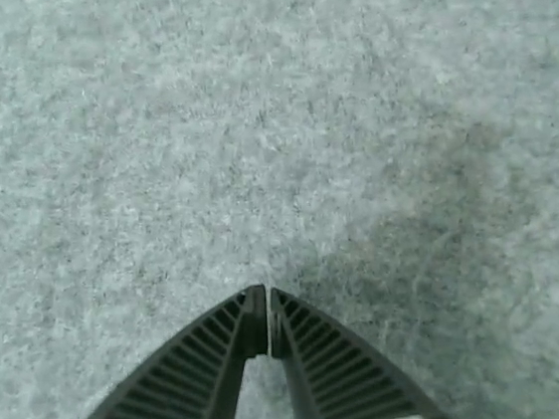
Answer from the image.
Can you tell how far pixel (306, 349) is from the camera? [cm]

Looks like 10.4 centimetres.

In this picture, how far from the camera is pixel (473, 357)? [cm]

Looks like 15.2 centimetres.

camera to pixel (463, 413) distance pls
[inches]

That's 5.8 inches.

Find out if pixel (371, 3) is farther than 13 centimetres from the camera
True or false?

true

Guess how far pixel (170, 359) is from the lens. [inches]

It's about 3.9 inches away.

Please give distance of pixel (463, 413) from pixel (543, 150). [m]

Around 0.106 metres, point to point.

